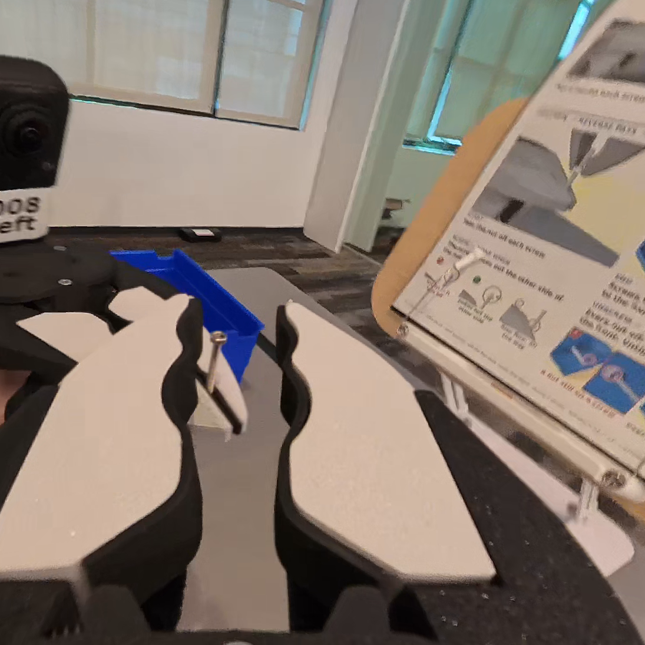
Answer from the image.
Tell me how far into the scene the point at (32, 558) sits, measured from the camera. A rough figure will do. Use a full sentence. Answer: The distance from the camera to the point at (32, 558) is 6 centimeters.
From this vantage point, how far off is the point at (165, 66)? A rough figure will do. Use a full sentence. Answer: The distance from the camera to the point at (165, 66) is 274 centimeters.
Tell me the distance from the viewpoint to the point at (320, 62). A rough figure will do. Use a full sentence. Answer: The distance between the lens and the point at (320, 62) is 334 centimeters.
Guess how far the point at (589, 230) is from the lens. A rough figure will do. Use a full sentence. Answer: The point at (589, 230) has a depth from the camera of 40 centimeters.
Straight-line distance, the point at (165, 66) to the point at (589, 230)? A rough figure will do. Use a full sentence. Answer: In the real scene, the point at (165, 66) and the point at (589, 230) are separated by 298 centimeters, point to point.
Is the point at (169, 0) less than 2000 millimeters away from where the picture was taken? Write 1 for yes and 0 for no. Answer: 0
